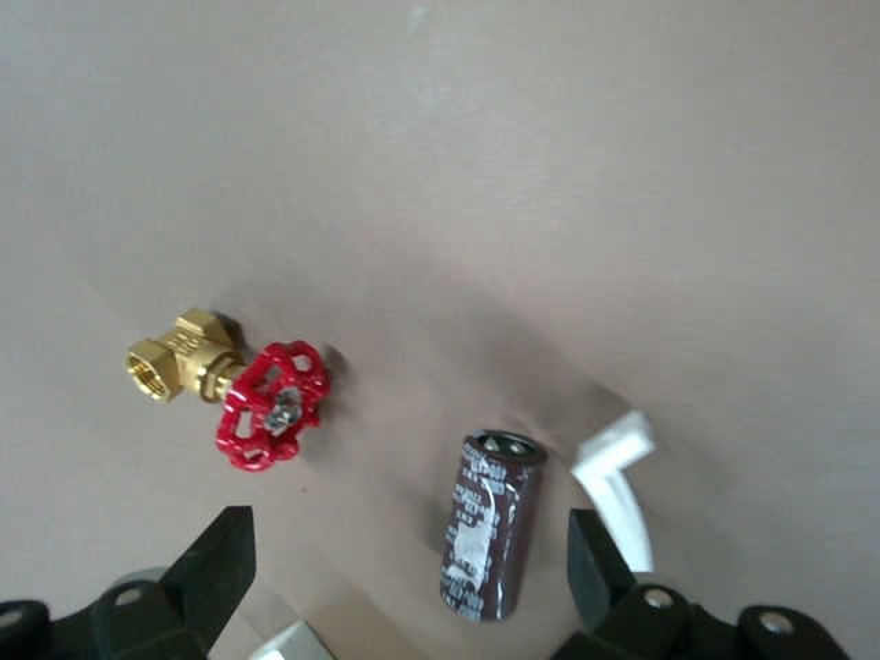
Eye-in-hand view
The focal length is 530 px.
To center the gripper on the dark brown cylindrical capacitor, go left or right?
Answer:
Right.
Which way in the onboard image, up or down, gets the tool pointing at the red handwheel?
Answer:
Up.
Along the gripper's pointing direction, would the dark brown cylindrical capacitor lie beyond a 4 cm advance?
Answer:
No.
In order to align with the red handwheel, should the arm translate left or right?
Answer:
Left.
